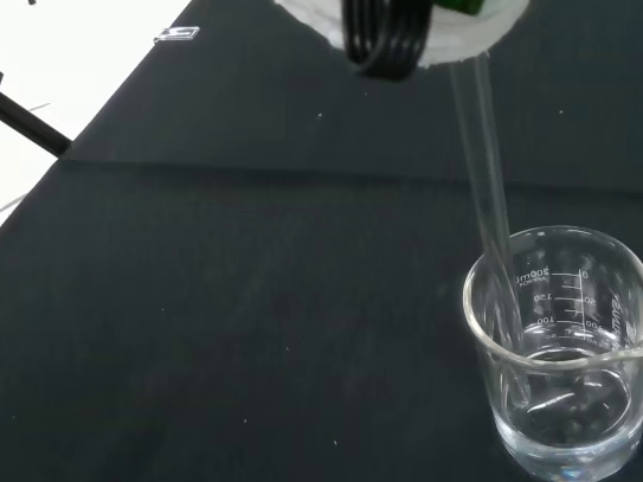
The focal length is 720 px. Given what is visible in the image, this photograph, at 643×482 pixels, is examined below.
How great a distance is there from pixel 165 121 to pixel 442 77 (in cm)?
23.7

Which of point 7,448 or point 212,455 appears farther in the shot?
point 7,448

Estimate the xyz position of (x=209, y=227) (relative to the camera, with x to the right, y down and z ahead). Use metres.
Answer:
(-0.079, -0.009, 0.508)

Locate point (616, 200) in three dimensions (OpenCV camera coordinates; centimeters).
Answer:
(17.1, -2.3, 42.2)

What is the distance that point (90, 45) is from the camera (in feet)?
8.791

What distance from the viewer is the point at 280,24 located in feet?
2.234

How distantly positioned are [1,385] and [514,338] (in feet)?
1.049

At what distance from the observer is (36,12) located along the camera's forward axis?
3041 mm

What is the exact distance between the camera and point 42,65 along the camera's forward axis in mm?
2686

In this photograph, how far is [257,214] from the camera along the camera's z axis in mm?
503

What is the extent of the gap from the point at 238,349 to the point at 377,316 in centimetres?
8.4

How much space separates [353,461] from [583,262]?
14.8 cm

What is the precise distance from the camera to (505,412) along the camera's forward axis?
30.3cm

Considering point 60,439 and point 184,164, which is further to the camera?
point 184,164

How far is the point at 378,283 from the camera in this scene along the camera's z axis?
0.430 meters

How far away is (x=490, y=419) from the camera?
351 mm

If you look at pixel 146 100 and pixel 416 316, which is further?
pixel 146 100
